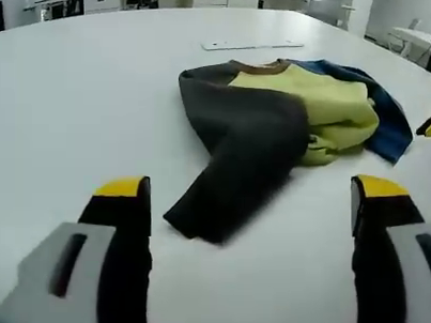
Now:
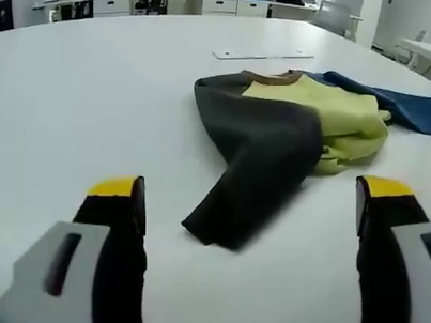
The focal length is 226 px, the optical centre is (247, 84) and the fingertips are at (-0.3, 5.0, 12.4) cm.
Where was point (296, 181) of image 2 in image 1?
[283, 172]
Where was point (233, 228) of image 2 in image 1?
[218, 221]
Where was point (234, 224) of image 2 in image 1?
[219, 216]
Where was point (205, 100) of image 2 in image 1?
[190, 91]
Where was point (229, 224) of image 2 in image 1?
[213, 217]
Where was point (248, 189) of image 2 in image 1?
[232, 181]
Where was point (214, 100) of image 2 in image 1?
[199, 90]
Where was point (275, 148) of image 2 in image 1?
[259, 137]
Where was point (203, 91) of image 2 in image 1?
[188, 82]
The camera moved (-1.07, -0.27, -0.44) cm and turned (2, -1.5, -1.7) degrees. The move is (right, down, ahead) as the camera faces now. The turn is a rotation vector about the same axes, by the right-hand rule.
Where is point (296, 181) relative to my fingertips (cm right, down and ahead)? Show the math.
Same point in image 1: (283, 172)
Lens distortion: too large to triangulate
Depth by eye ≈ 19.0 cm
Right of the camera ≈ 4.5 cm
Down from the camera ≈ 8.9 cm
From the fingertips = (right, down, depth) - fingertips = (4.5, 8.9, 19.0) - (-0.3, 5.0, 12.4) = (4.8, 3.9, 6.6) cm
Between the fingers? no
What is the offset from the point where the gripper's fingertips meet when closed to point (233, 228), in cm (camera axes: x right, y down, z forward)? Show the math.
Same point in image 1: (218, 221)
Lens distortion: too large to triangulate
Depth by eye ≈ 15.2 cm
Right of the camera ≈ -1.1 cm
Down from the camera ≈ 11.4 cm
From the fingertips = (right, down, depth) - fingertips = (-1.1, 11.4, 15.2) - (-0.3, 5.0, 12.4) = (-0.8, 6.4, 2.8) cm
Between the fingers? no
